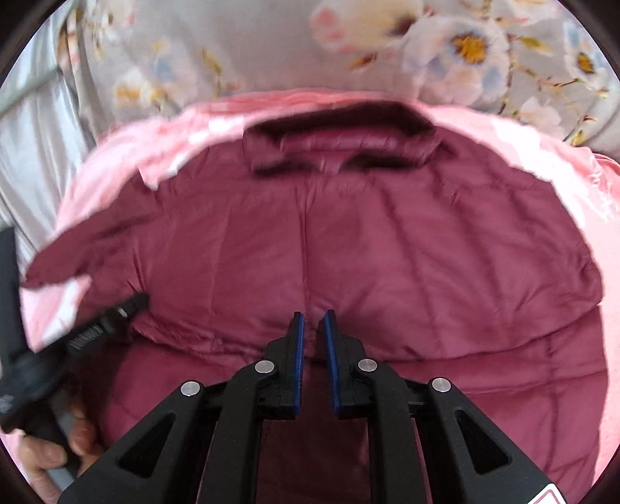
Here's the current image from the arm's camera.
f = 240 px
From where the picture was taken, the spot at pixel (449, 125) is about 29.3 cm away.
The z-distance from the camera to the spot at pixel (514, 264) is 12.2 cm.
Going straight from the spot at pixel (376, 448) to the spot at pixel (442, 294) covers 10.7 cm.
